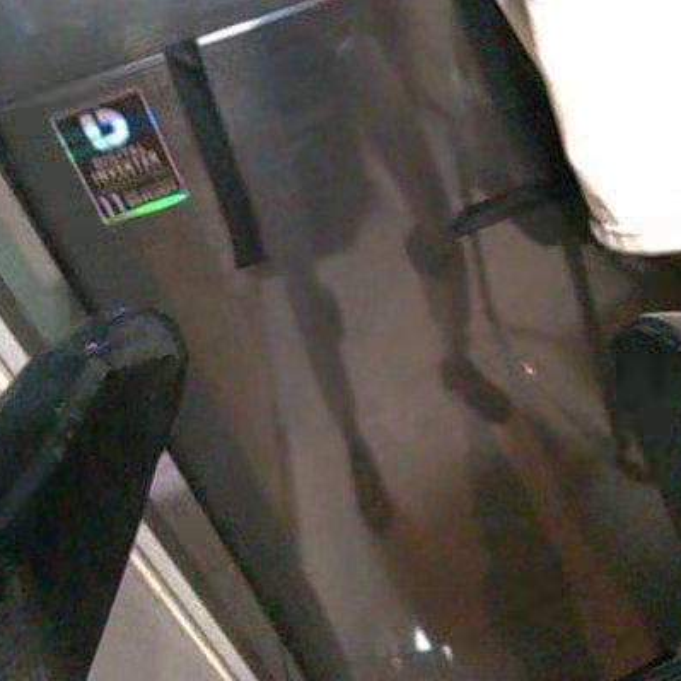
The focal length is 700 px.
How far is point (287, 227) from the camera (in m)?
0.386
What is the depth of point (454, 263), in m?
0.425
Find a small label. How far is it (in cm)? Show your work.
Pixel: (113, 144)
Edge pixels: (96, 106), (146, 215)
Span in pixels = sqrt((146 - 96)^2 + (215 - 106)^2) = 120 px
Real span ≈ 5.9 cm
Depth = focal length * real span / span in pixels = 700 * 5.9 / 120 = 34.4 cm
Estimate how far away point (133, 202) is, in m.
0.360
